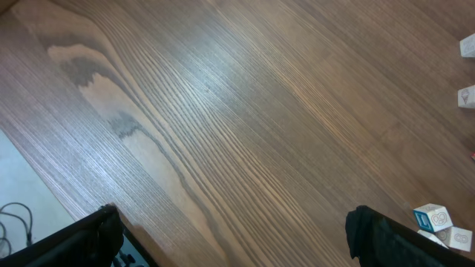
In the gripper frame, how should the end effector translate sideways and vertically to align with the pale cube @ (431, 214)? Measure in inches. 11 inches right and 8 inches down
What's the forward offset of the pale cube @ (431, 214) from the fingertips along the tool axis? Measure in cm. 20 centimetres
